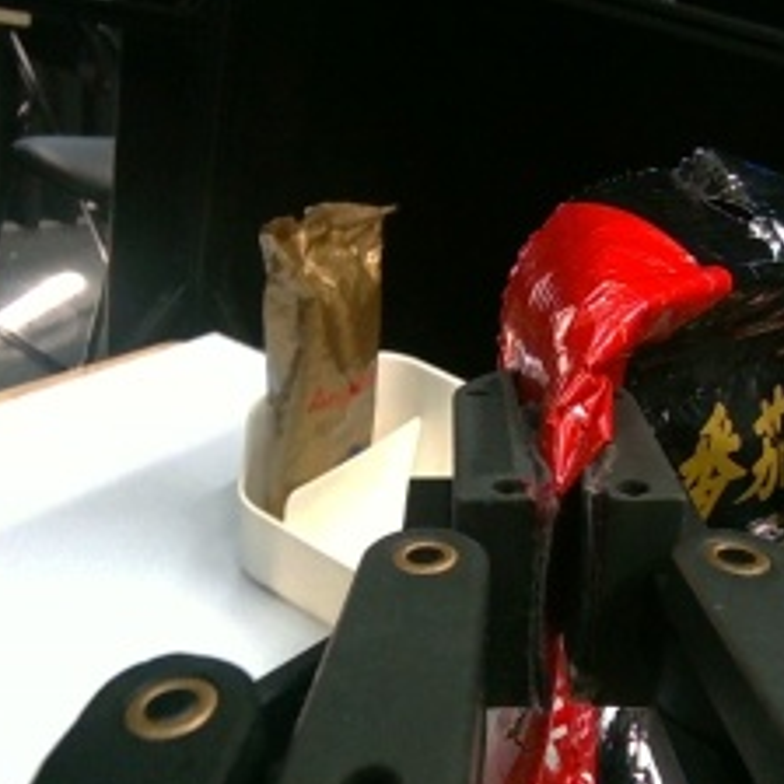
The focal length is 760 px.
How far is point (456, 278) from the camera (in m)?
1.259
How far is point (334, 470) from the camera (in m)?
0.392
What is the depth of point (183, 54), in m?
1.320
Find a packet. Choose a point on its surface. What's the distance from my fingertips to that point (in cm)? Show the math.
Where the fingertips would meet: pixel (530, 464), depth: about 11.4 cm
Packet: pixel (323, 246), depth: about 35.3 cm
Ahead = object depth - fingertip depth = 35.3 - 11.4 = 23.9 cm
Right of the fingertips: about -7.6 cm
Down from the fingertips: about -8.5 cm
Distance = sqrt(ahead^2 + right^2 + down^2) = sqrt(23.9^2 + (-7.6)^2 + (-8.5)^2) = 26.5 cm
